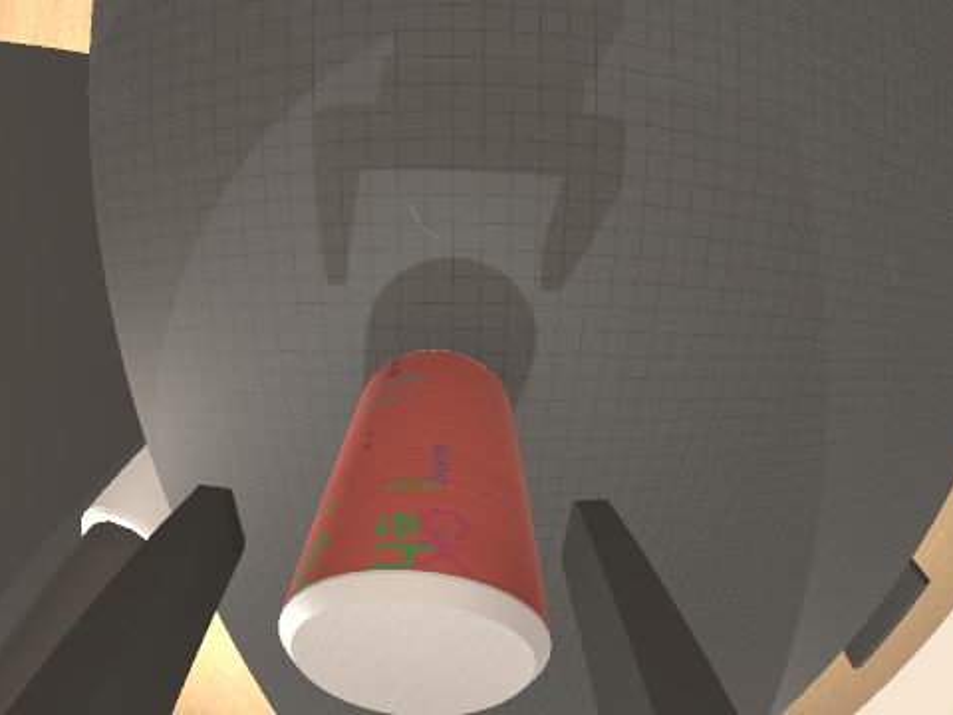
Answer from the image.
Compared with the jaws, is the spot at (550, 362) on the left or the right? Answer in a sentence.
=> The side of the gripper that the spot at (550, 362) is on is the right.
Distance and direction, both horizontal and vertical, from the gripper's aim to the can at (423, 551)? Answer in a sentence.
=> To point right at the can at (423, 551), I need to shift 0.6 cm to the right and 0.1 cm down.
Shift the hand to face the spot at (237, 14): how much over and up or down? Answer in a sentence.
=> For a straight-on approach to the spot at (237, 14), shift the end effector 7.3 cm to the left and 14.6 cm up.
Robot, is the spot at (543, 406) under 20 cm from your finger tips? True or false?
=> true
